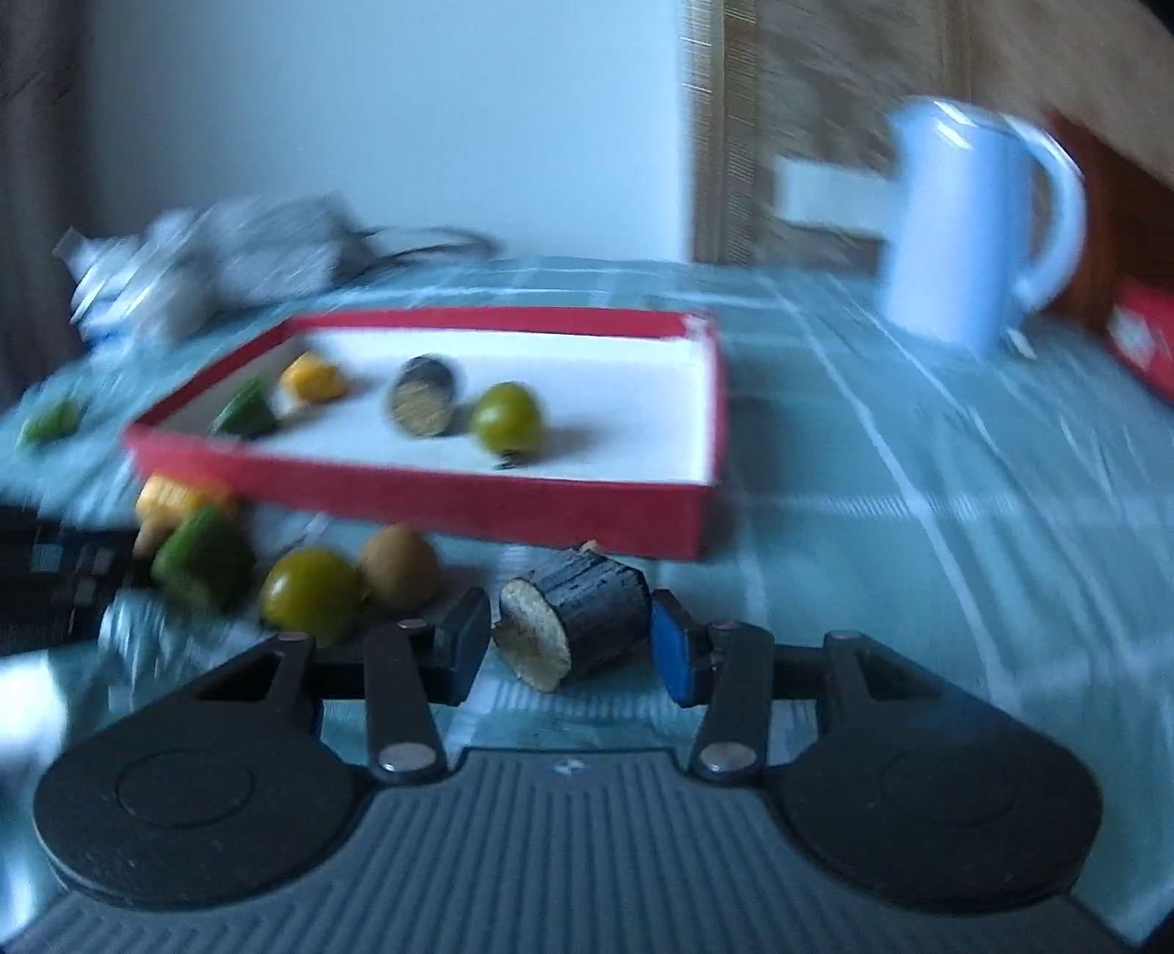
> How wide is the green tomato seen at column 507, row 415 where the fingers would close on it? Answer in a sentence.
To fit around the green tomato seen at column 507, row 415, the fingers should spread 3.3 centimeters.
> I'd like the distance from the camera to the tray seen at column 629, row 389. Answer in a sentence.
The distance between the lens and the tray seen at column 629, row 389 is 31.3 centimeters.
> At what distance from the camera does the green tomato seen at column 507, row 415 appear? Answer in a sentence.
The distance between the lens and the green tomato seen at column 507, row 415 is 24.3 centimeters.
